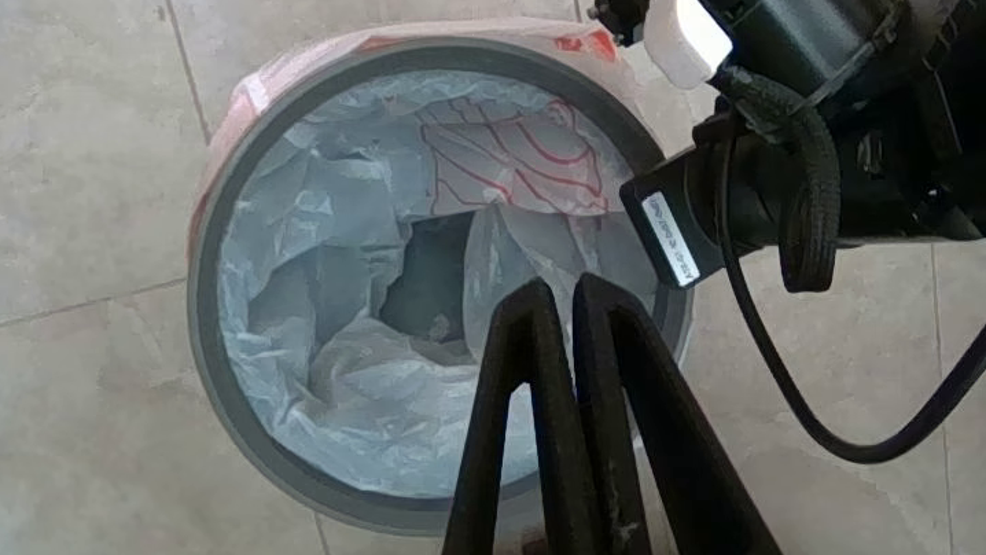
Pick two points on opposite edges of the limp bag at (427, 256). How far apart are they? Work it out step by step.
Physical size ≈ 22.9 cm
Opposite edges: (258, 418), (578, 113)
Size in pixels = √((578 − 258)² + (418 − 113)²) = 442 px
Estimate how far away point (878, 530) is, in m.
0.888
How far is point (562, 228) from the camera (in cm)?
51.8
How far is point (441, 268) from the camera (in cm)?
62.0
